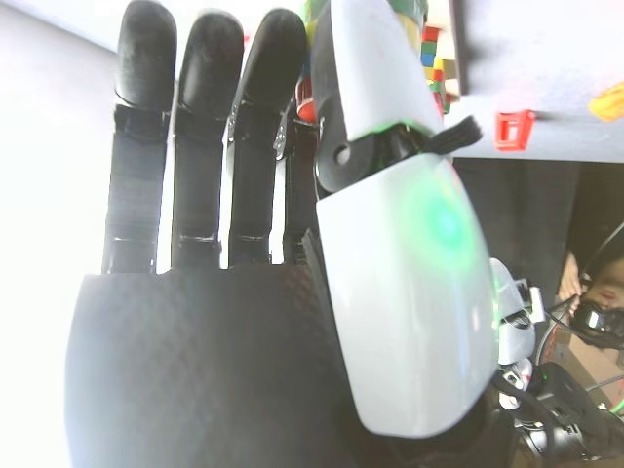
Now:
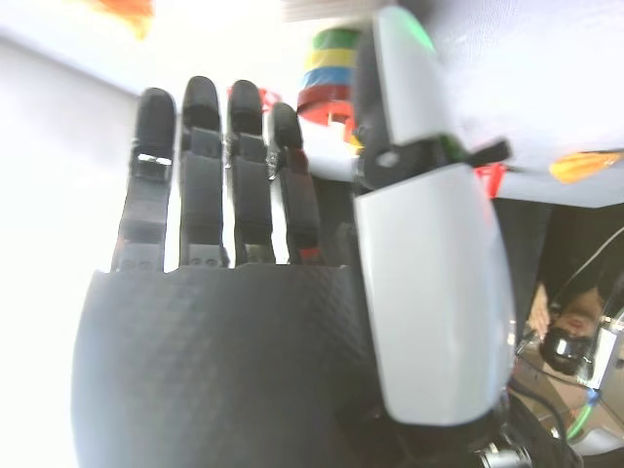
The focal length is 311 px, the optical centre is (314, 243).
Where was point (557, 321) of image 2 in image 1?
[587, 292]
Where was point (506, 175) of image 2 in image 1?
[535, 126]
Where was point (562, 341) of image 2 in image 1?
[593, 314]
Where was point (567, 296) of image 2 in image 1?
[598, 266]
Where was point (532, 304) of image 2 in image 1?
[562, 276]
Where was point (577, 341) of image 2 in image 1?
[610, 313]
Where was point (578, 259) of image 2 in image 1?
[610, 225]
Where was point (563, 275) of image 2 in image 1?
[593, 243]
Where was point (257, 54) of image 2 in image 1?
out of view
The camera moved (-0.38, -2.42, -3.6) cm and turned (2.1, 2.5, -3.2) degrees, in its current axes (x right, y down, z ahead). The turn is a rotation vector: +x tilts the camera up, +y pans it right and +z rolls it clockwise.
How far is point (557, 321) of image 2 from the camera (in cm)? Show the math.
Same point in image 1: (587, 292)
Lens distortion: too large to triangulate
Estimated depth ≈ 96.8 cm
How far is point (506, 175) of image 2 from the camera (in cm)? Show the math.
Same point in image 1: (535, 126)
Lens distortion: too large to triangulate
Estimated depth ≈ 46.6 cm
